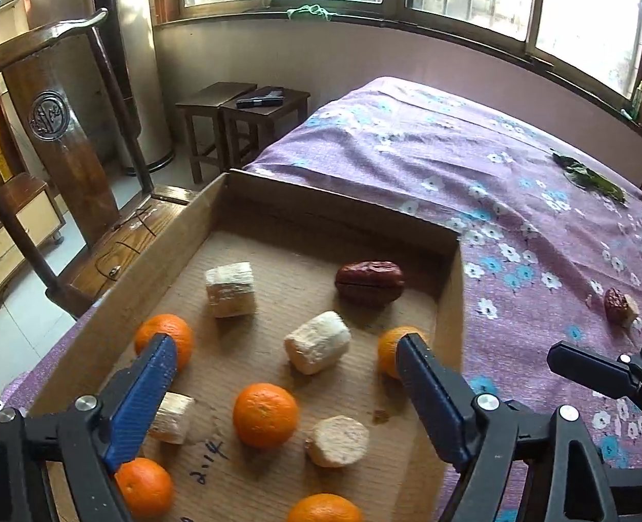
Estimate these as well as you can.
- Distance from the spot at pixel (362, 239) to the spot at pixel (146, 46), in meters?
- 1.765 m
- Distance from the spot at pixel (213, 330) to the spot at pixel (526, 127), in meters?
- 0.732 m
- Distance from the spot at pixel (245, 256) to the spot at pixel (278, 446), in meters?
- 0.144 m
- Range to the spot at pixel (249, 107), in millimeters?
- 1195 mm
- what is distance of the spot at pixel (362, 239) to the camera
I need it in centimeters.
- 26.0 cm
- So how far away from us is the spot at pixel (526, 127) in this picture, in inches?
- 21.8 in
